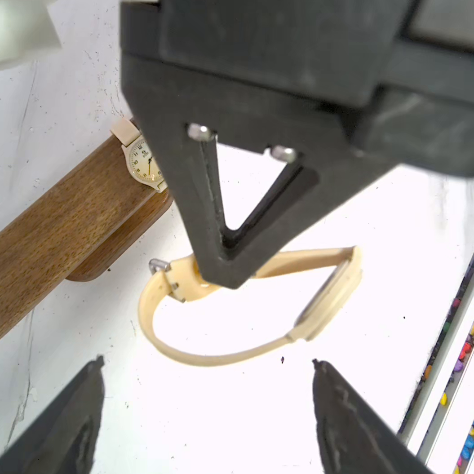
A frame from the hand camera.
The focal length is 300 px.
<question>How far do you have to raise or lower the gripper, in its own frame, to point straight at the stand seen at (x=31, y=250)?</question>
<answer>2.6 centimetres down</answer>
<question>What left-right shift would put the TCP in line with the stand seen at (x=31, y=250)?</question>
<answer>12.0 centimetres to the left</answer>
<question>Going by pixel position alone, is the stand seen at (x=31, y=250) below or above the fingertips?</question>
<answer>above</answer>
